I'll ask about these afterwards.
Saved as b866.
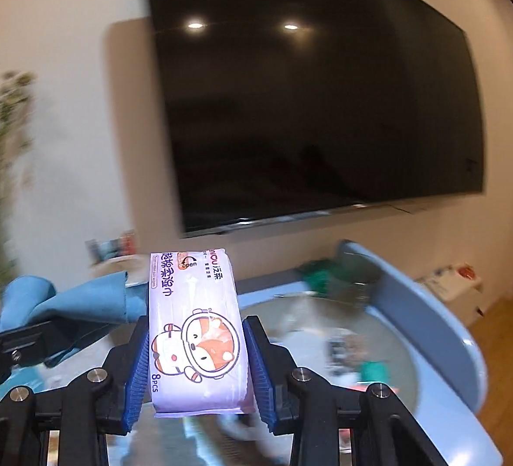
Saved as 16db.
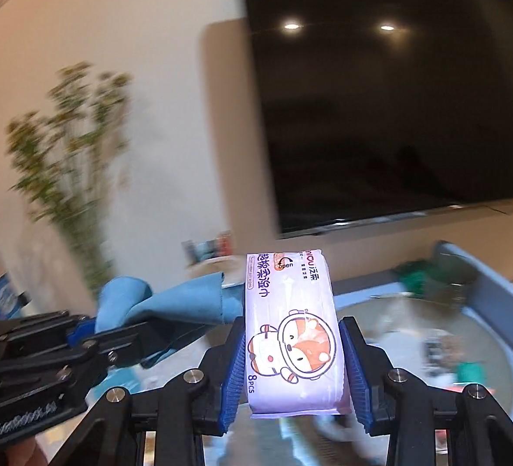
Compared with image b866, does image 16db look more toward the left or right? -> left
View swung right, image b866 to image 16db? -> no
